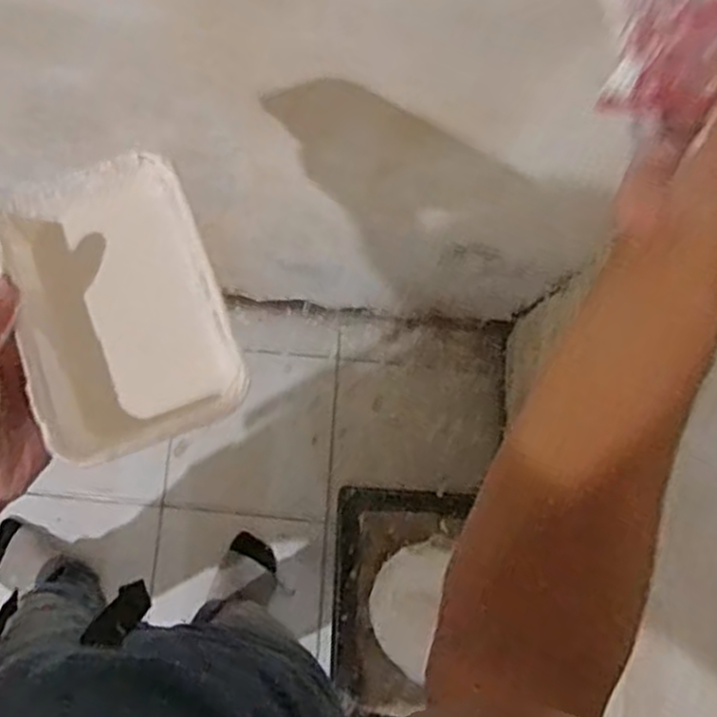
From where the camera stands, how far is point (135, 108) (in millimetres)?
672

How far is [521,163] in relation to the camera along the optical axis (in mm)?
786

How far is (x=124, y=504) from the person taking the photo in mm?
1398

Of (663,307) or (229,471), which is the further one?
(229,471)

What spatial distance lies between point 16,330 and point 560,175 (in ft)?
1.864

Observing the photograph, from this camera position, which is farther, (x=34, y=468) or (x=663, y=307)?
(x=34, y=468)

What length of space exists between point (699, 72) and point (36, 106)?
572mm

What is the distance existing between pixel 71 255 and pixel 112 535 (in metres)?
1.046

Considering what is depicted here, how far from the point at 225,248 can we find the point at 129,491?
55.5 centimetres

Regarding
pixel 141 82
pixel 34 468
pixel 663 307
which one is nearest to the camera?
pixel 663 307

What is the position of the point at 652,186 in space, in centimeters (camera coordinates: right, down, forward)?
(14.6, -8.8, 39.6)

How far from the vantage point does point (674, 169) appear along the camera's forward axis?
1.281ft

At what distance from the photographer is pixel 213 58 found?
23.94 inches

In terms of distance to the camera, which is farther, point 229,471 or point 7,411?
point 229,471

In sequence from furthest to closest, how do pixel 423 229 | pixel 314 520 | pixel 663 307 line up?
1. pixel 314 520
2. pixel 423 229
3. pixel 663 307

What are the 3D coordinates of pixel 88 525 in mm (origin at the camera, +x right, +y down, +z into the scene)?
(-504, 309, 1382)

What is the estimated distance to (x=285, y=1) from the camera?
1.750ft

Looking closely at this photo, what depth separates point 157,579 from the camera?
1.389 metres

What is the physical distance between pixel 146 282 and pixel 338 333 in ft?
3.363

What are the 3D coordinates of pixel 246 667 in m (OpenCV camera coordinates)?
(-0.084, 0.219, 0.558)

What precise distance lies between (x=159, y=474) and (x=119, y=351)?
1.018 meters

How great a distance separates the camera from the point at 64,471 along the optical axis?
4.507 feet

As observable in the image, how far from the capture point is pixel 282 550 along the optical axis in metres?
1.409
